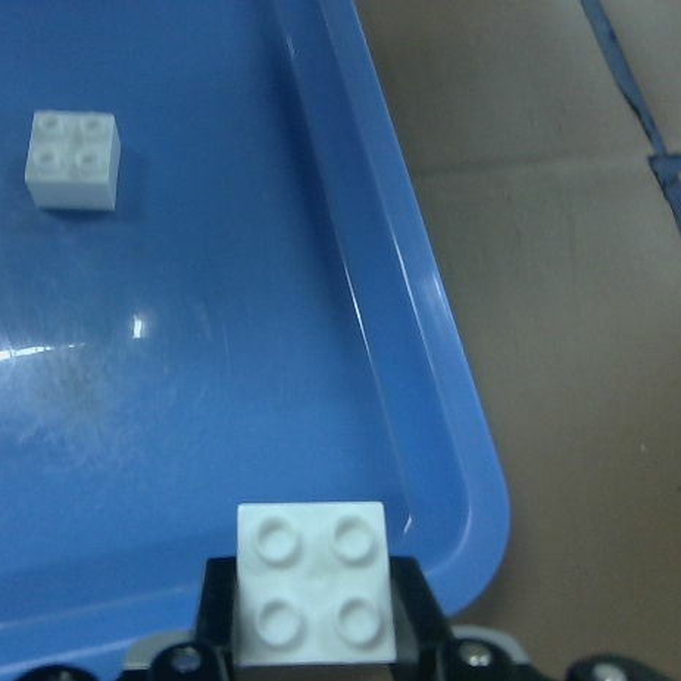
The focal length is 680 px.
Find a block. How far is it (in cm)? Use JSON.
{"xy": [314, 587], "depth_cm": 14.0}
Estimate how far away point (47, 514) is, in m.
0.239
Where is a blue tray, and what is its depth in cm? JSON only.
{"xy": [40, 403], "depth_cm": 25.2}
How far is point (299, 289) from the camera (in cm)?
27.4
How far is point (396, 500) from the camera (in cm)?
24.5
